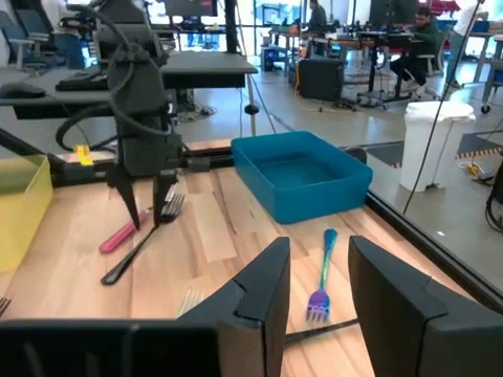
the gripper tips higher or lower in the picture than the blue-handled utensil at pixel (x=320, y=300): Higher.
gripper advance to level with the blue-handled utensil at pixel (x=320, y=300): 0.24m.
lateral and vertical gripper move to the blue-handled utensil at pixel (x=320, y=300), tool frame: Right by 0.02m, then down by 0.21m.
